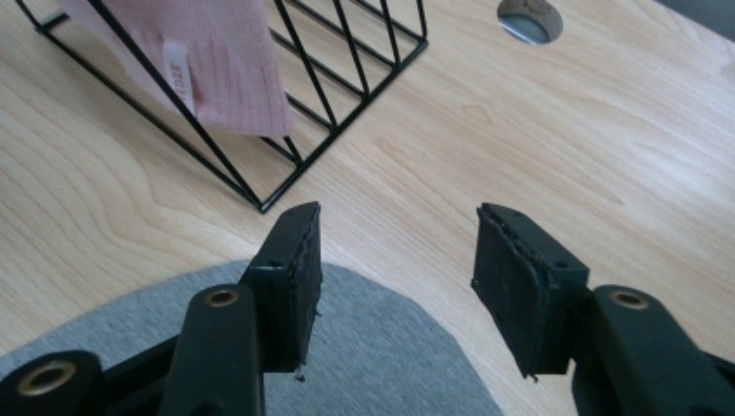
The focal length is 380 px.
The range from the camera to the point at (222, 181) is 21 cm.
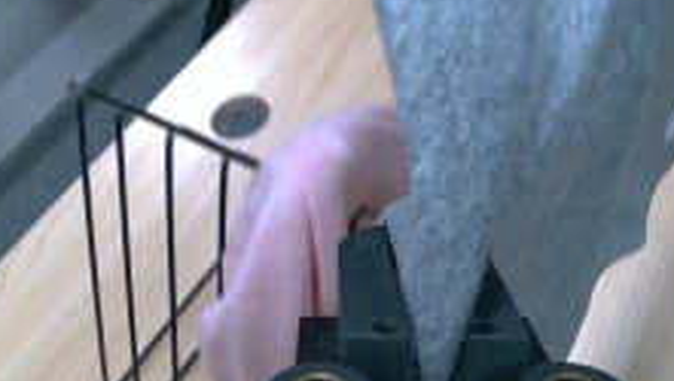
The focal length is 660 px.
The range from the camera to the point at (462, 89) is 8 cm.
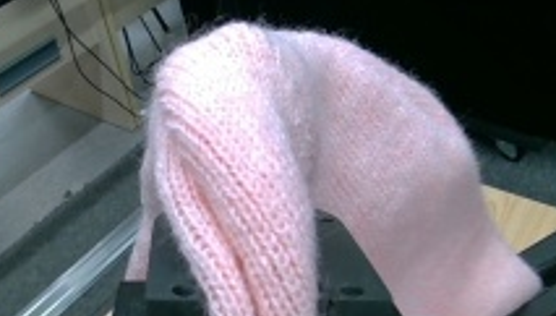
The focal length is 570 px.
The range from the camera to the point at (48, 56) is 147 cm.
